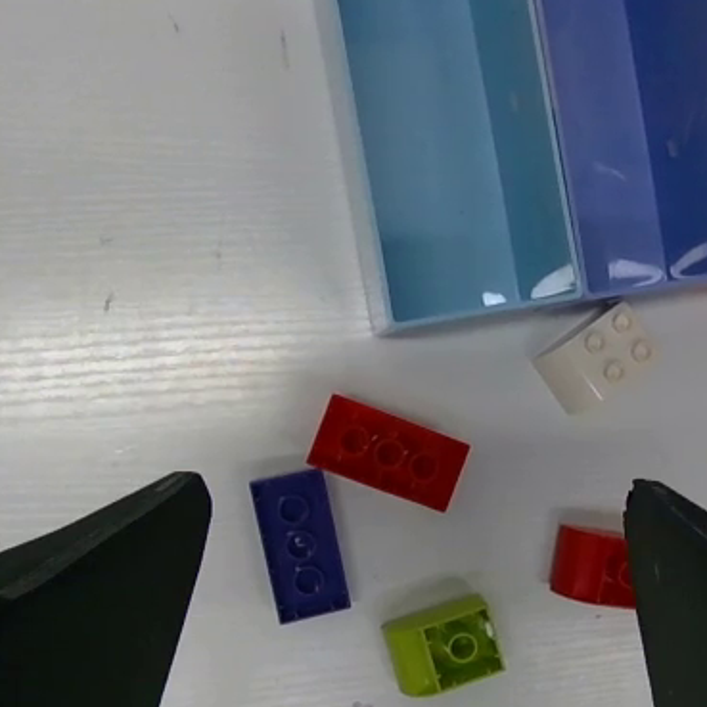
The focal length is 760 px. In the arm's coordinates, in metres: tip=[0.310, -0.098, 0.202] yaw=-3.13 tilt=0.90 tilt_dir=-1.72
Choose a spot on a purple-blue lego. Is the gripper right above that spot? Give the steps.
Purple-blue lego: at (299, 547)
Spot straight below the gripper: (344, 450)
Gap right in the image: about -0.017 m
Gap up in the image: about -0.043 m
Image right, in the arm's axes = (cos(yaw), sin(yaw)) = (cos(-3.13), sin(-3.13)) = (-1.000, -0.012)
Image up, in the arm's axes = (-sin(yaw), cos(yaw)) = (0.012, -1.000)
Move = gap right * image right + gap up * image up = -0.017 * (-1.000, -0.012) + (-0.043) * (0.012, -1.000) = (0.016, 0.043) m
New position = tip + move = (0.310, -0.098) + (0.016, 0.043) = (0.326, -0.055) m
Length of the move = sqrt(0.016^2 + 0.043^2) = 0.046 m
Lined up (within 0.02 m)? 0.046 >= 0.02, so no
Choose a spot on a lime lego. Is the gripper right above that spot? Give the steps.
Lime lego: at (447, 642)
Spot straight below the gripper: (344, 450)
Gap right in the image: about 0.045 m
Gap up in the image: about -0.085 m
Image right, in the arm's axes = (cos(yaw), sin(yaw)) = (cos(-3.13), sin(-3.13)) = (-1.000, -0.012)
Image up, in the arm's axes = (-sin(yaw), cos(yaw)) = (0.012, -1.000)
Move = gap right * image right + gap up * image up = 0.045 * (-1.000, -0.012) + (-0.085) * (0.012, -1.000) = (-0.046, 0.084) m
New position = tip + move = (0.310, -0.098) + (-0.046, 0.084) = (0.264, -0.014) m
Length of the move = sqrt((-0.046)^2 + 0.084^2) = 0.096 m
Lined up (within 0.02 m)? 0.096 >= 0.02, so no
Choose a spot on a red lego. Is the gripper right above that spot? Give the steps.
Red lego: at (389, 453)
Spot straight below the gripper: (344, 450)
Gap right in the image: about 0.020 m
Gap up in the image: about -0.001 m
Image right, in the arm's axes = (cos(yaw), sin(yaw)) = (cos(-3.13), sin(-3.13)) = (-1.000, -0.012)
Image up, in the arm's axes = (-sin(yaw), cos(yaw)) = (0.012, -1.000)
Move = gap right * image right + gap up * image up = 0.020 * (-1.000, -0.012) + (-0.001) * (0.012, -1.000) = (-0.020, 0.001) m
New position = tip + move = (0.310, -0.098) + (-0.020, 0.001) = (0.290, -0.097) m
Length of the move = sqrt((-0.020)^2 + 0.001^2) = 0.02002 m
Lined up (within 0.02 m)? 0.02002 >= 0.02, so no
